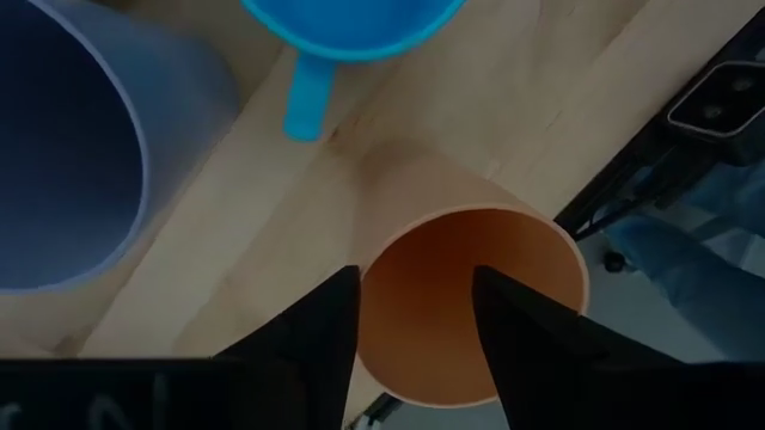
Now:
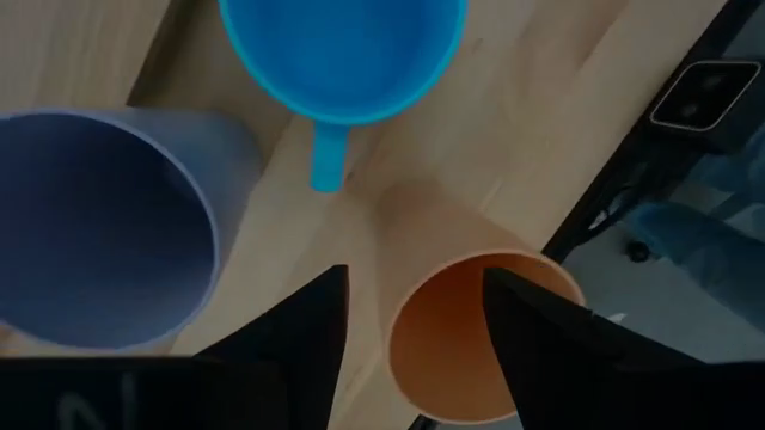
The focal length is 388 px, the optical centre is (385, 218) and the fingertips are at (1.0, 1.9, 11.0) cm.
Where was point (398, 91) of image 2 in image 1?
[399, 32]
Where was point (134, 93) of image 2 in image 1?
out of view
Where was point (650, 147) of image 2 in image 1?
[660, 150]
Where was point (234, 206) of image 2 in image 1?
[192, 144]
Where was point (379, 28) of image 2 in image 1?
out of view
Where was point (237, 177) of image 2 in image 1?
[203, 114]
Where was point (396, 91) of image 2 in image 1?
[397, 33]
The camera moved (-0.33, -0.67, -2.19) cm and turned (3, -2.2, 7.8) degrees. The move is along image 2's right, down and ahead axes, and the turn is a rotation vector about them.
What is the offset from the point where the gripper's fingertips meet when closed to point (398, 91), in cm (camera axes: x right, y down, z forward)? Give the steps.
Match in image 1: (399, 32)
Lens distortion: small
With the camera's turn undone = (399, 32) rotated by (-3, 2.2, -7.8) degrees = (390, 55)
Disparity in y = 55 - 91 = -36 px
Pixels from centre = 55 - 218 = -163 px
Depth = (focal length · move down - pixels from centre · move ahead) / disparity = (388 · (-0.67) - (-163) · (-2.19)) / (-36) = (-259.96 - 356.97) / (-36) = -616.93 / (-36) = 17.1 cm
Right of the camera = (x - centre x) · depth / focal length = (398 - 385) · 17.1 / 388 = 0.6 cm
Down from the camera = (y - centre y) · depth / focal length = (91 - 218) · 17.1 / 388 = -5.6 cm
Offset = (right, down, depth) - fingertips = (0.6, -5.6, 17.1) - (1.0, 1.9, 11.0) = (-0.4, -7.5, 6.1) cm
If I closed now, would that point be between the fingertips? no
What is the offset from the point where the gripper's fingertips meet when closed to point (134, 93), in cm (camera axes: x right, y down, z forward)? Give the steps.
Match in image 1: out of view, so can't triangulate
Depth ≈ 19.5 cm
Right of the camera ≈ -12.8 cm
Down from the camera ≈ -6.3 cm
Offset = (right, down, depth) - fingertips = (-12.8, -6.3, 19.5) - (1.0, 1.9, 11.0) = (-13.8, -8.2, 8.5) cm
If I closed now, would that point be between the fingertips? no
